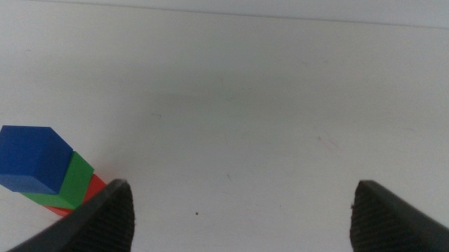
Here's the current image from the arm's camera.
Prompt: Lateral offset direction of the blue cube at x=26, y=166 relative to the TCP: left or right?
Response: Left

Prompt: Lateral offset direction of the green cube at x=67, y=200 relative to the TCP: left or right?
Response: Left

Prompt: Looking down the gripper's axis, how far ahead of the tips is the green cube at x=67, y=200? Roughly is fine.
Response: 219 millimeters

